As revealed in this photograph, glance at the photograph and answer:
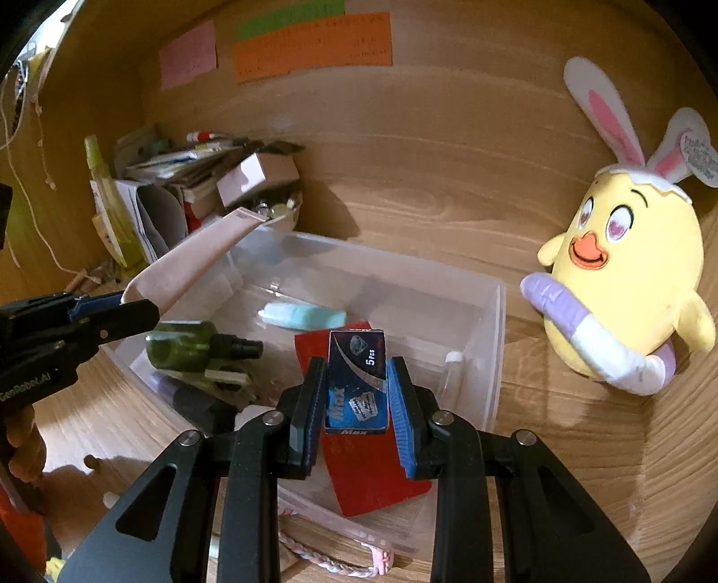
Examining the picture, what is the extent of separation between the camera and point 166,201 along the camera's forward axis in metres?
0.254

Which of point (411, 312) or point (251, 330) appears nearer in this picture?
point (411, 312)

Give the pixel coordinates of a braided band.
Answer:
(339,567)

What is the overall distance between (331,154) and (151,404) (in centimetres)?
31.5

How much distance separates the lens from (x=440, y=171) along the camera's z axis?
0.257 m

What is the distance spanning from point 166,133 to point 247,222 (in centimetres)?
37.6

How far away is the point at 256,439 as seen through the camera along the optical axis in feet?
0.221

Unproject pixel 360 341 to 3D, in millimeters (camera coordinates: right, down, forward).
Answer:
(3, 20, 129)

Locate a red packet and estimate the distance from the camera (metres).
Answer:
[368,475], 0.131 metres

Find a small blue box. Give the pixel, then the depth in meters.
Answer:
[356,381], 0.119 meters

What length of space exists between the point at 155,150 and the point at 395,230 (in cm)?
42.0

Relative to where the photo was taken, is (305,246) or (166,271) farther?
(305,246)

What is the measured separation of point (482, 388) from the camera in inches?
4.87

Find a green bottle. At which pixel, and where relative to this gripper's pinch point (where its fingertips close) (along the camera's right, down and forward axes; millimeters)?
(189, 343), offset (-121, -4, 46)

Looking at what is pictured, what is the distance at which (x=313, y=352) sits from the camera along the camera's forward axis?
18.4 centimetres

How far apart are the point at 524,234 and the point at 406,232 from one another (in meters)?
0.139

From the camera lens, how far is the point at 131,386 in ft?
0.611

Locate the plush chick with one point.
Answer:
(628, 269)

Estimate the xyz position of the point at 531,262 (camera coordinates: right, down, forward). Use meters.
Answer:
(0.206, -0.042, 0.272)

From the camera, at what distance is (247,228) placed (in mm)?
181

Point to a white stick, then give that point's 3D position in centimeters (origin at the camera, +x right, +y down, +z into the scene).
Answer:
(452,358), at (7.2, 4.4, 19.0)

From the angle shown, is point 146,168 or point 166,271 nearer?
point 166,271

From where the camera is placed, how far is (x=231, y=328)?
239 millimetres
